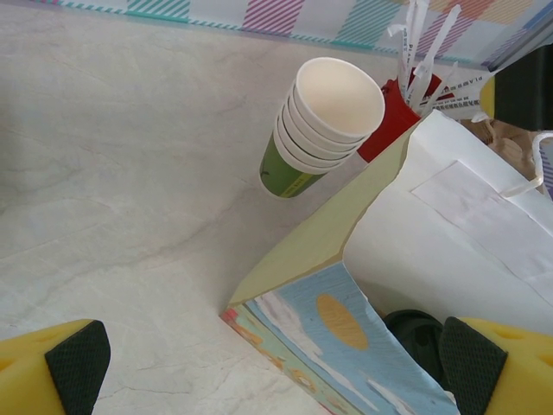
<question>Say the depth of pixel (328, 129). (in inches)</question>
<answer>I'd estimate 11.3 inches.</answer>
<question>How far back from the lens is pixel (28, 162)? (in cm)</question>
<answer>Approximately 36.3 centimeters.</answer>
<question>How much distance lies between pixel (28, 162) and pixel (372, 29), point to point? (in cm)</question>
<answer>I'd say 58.2 centimeters.</answer>
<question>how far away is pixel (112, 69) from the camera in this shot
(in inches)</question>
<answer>17.3 inches from the camera.</answer>
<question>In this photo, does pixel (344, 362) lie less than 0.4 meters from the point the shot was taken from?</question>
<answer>yes</answer>
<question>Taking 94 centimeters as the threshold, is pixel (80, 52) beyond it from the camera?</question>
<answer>no</answer>
